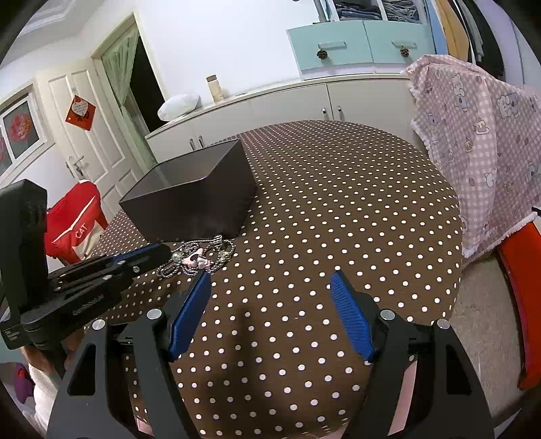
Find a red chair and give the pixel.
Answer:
[74, 220]

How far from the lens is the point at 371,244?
0.149m

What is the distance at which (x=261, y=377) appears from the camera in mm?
98

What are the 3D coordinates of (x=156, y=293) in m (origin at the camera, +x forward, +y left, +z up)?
(0.170, 0.108, -0.070)

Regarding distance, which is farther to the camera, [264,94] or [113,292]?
[264,94]

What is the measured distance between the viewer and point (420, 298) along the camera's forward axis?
103mm

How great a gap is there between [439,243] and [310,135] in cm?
29.9

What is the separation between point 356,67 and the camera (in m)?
0.731

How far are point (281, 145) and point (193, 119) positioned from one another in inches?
34.98

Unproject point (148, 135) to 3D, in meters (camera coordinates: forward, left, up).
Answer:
(1.137, 0.805, 0.561)

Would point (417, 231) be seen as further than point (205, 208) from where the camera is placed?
No

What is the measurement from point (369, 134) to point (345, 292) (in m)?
0.304

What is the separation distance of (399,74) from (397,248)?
948mm

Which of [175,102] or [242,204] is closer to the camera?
[242,204]

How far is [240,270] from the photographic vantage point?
0.168 m

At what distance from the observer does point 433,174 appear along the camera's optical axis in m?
0.180

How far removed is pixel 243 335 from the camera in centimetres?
12.4

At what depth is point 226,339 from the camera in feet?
0.406
